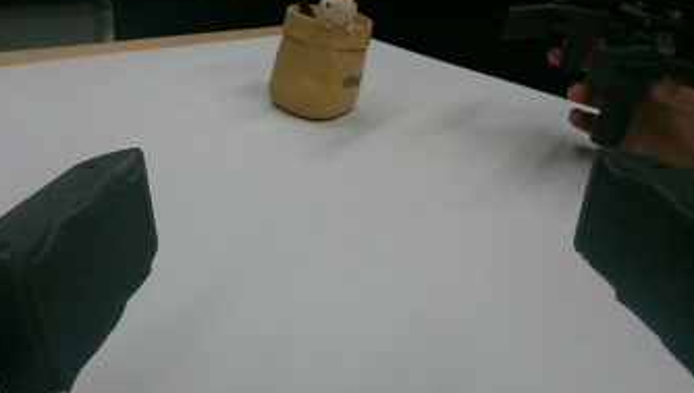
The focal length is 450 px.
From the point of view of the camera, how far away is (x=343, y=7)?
32.3 centimetres

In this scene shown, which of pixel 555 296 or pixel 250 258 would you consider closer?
pixel 250 258

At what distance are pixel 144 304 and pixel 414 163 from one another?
222mm

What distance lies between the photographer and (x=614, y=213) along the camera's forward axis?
0.271ft

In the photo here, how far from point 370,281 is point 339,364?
0.172 ft

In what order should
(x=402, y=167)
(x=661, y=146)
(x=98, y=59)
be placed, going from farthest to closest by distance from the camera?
(x=98, y=59)
(x=661, y=146)
(x=402, y=167)

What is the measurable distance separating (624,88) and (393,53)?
0.352 m

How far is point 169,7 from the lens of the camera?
1.776 meters

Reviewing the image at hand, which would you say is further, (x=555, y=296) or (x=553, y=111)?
(x=553, y=111)

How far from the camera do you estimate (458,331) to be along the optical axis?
202 mm

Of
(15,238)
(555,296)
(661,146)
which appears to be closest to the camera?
(15,238)

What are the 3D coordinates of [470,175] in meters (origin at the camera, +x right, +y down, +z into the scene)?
(0.093, -0.016, 0.343)

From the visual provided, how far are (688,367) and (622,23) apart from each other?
1.160 feet

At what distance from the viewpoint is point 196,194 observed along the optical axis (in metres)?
0.254

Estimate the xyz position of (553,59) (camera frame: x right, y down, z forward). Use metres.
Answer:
(0.179, -0.119, 0.392)

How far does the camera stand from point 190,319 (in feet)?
0.588

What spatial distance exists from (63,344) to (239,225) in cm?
17.8

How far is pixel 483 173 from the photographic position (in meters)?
0.350

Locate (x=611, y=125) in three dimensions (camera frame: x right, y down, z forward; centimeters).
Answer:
(21.6, -5.8, 37.1)

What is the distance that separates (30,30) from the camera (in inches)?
60.02

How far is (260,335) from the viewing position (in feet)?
0.587

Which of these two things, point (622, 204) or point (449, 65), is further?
point (449, 65)

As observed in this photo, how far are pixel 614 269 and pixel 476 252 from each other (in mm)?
176
